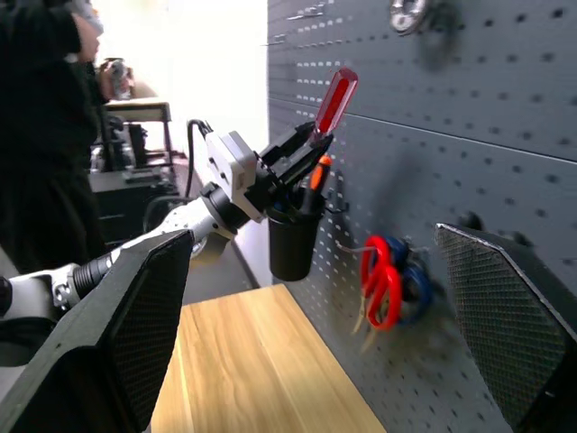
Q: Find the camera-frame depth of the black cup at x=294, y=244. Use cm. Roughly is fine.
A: The black cup at x=294, y=244 sits about 46 centimeters away.
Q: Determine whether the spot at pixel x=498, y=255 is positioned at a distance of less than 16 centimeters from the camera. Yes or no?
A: Yes
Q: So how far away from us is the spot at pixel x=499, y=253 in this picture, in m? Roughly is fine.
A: Maybe 0.08 meters.
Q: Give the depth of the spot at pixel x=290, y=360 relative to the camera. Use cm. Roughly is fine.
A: The depth is 58 centimeters.
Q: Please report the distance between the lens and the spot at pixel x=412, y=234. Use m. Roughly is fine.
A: I'd say 0.36 meters.
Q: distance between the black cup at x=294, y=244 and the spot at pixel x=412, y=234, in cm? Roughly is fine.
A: 16 centimeters or so.
